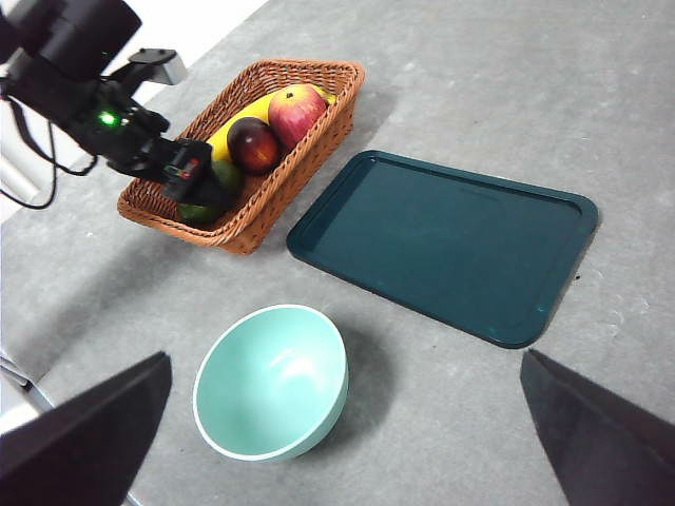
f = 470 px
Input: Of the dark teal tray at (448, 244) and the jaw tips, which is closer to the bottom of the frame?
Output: The jaw tips are closer to the bottom edge than the dark teal tray at (448, 244).
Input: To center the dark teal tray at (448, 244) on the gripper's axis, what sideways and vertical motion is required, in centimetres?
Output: It's 9.5 centimetres right and 8.1 centimetres down in the gripper's frame.
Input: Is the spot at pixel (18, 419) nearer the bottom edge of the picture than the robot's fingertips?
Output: Yes.
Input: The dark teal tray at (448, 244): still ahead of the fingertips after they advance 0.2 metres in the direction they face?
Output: Yes
